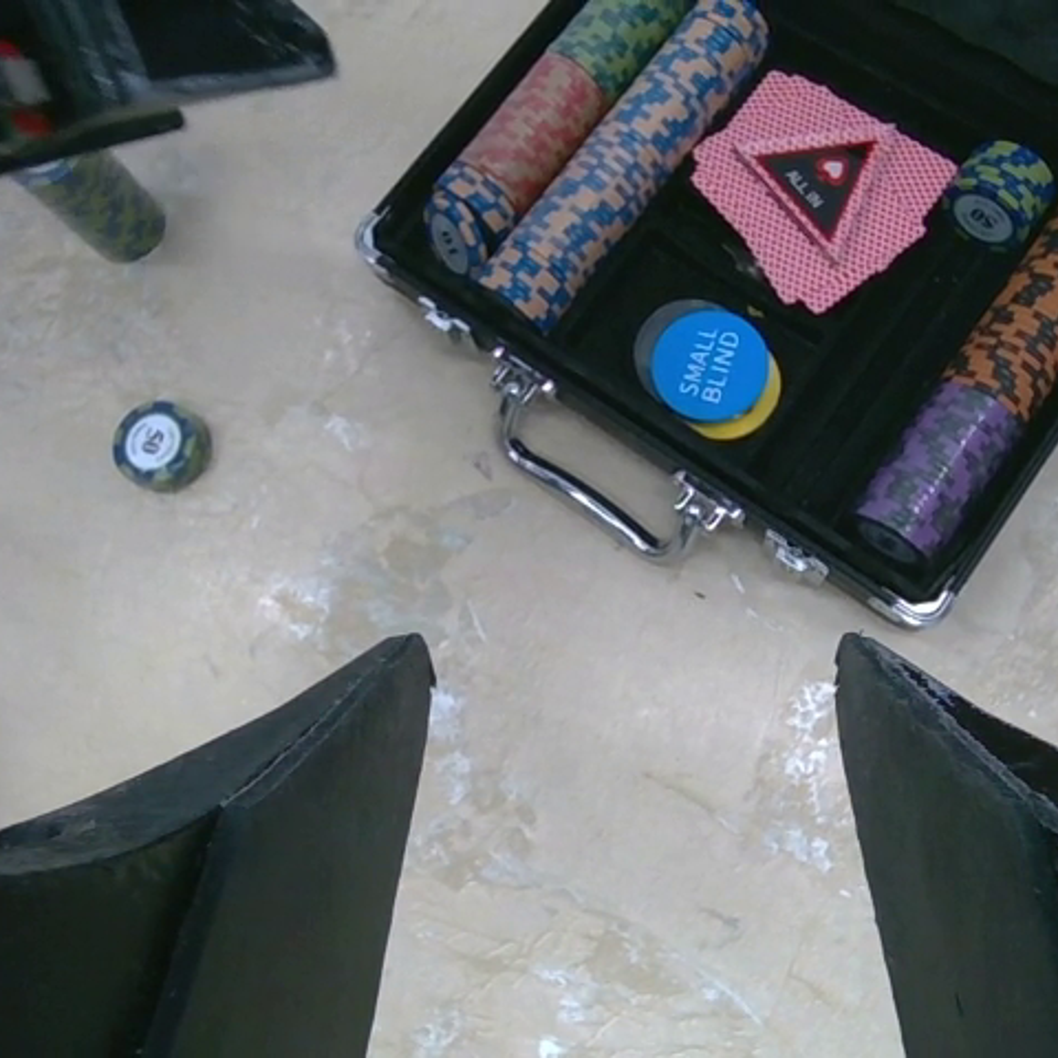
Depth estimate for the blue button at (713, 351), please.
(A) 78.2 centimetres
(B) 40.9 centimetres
B
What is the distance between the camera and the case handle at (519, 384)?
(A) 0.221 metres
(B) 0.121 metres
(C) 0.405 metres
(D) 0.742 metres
C
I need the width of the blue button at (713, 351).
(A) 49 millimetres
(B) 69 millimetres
A
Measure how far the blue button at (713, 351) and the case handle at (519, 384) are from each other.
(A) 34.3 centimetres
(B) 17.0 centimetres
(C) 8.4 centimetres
C
